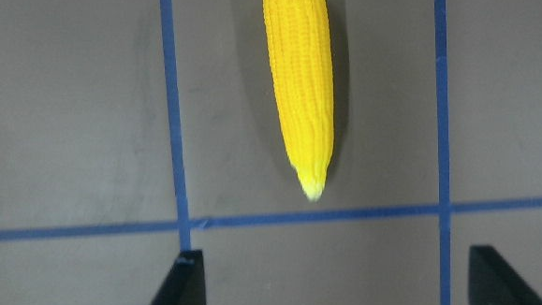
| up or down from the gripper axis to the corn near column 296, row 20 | up |
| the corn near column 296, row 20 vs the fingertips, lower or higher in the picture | higher |
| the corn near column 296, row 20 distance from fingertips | 0.209 m |
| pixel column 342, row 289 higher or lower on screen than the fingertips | lower |
